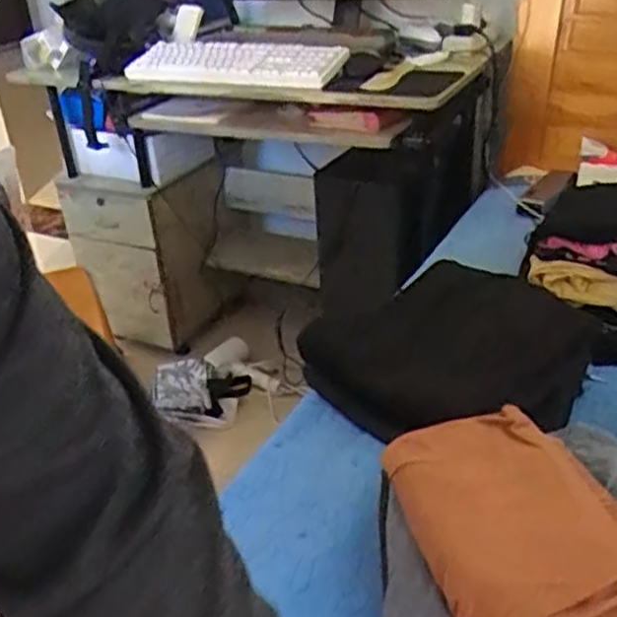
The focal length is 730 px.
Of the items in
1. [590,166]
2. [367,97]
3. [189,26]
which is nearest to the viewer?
[367,97]

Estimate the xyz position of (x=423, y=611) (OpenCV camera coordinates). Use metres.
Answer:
(0.090, 0.238, 0.567)

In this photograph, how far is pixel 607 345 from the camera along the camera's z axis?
101.1 centimetres

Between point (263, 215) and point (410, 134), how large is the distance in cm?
57.4

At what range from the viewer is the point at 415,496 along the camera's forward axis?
0.619m

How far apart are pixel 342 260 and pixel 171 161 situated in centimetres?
48.7

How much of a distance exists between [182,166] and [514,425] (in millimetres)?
1247

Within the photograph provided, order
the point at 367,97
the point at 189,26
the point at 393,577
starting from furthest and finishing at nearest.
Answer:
the point at 189,26 > the point at 367,97 > the point at 393,577

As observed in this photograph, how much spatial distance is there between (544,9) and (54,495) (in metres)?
1.562

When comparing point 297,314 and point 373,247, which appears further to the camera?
point 297,314

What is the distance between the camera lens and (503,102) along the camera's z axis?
5.740 ft

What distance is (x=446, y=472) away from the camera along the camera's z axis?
0.626m

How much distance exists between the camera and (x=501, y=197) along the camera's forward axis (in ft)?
4.654

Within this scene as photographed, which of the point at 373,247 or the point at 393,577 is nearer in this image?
the point at 393,577

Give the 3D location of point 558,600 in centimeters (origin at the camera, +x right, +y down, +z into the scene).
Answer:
(17.9, 20.9, 52.0)

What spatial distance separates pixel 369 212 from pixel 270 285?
1.428 feet

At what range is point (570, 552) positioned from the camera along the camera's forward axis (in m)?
0.531

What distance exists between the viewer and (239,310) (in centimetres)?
190.9

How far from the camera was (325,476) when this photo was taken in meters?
0.826

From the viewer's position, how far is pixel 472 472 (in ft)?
2.047

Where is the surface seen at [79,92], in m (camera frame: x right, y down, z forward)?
(-0.505, -0.476, 1.612)

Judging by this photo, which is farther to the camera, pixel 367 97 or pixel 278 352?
pixel 278 352

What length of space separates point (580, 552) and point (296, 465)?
0.386 metres
